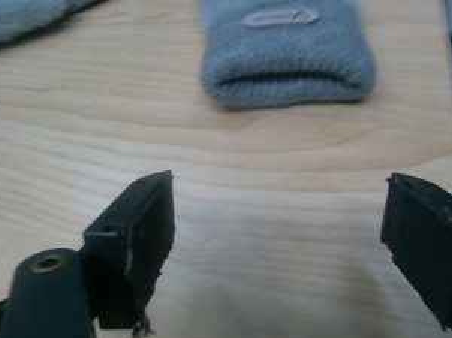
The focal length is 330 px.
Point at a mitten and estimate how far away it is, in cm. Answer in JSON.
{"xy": [288, 53], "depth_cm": 14.8}
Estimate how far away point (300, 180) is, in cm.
14.0
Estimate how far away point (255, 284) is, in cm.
11.5
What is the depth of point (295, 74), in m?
0.156
